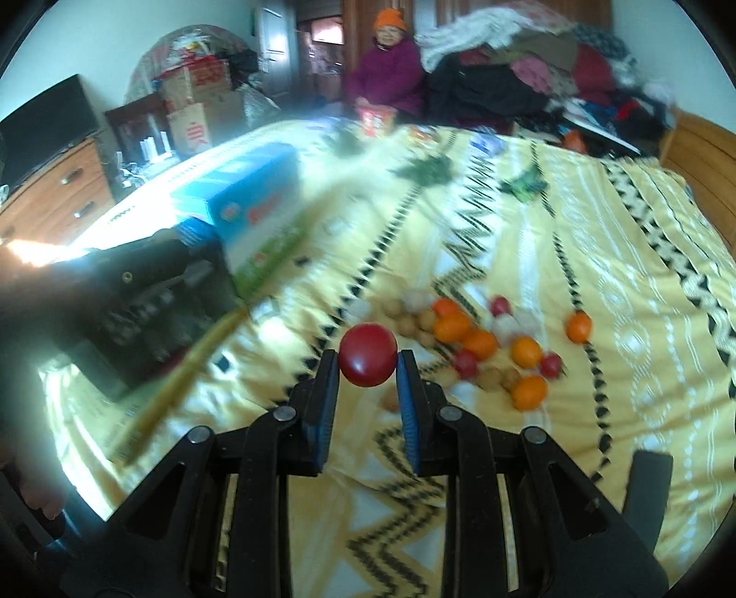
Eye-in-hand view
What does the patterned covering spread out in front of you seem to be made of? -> It seems to be made of woven fabric.
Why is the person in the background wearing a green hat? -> The hat is orange, not green.
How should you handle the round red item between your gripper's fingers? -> Hold it gently, without squeezing hard.
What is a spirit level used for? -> A spirit level is used to check whether a surface is perfectly horizontal or vertical.
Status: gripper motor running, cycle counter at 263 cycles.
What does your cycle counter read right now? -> The cycle counter reads 263 cycles.
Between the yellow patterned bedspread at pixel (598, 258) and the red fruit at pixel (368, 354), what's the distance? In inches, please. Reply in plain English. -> That's roughly 20.6 inches.
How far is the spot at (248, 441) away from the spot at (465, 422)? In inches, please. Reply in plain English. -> Looks like 2.4 inches.
